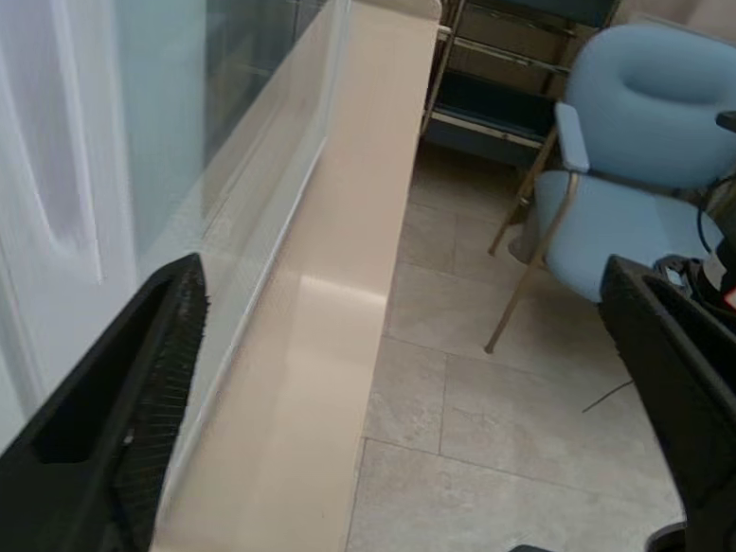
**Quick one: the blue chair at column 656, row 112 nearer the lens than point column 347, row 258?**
nope

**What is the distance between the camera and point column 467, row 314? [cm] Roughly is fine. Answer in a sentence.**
The z-distance from the camera to point column 467, row 314 is 182 centimeters.

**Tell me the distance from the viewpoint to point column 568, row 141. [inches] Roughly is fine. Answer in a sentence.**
The camera sees point column 568, row 141 at a depth of 58 inches.

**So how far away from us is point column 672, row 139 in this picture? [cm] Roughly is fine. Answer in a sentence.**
The z-distance from the camera to point column 672, row 139 is 169 centimeters.

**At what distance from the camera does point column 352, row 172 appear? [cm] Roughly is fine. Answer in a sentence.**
The distance from the camera to point column 352, row 172 is 59 centimeters.

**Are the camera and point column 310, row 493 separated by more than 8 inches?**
yep

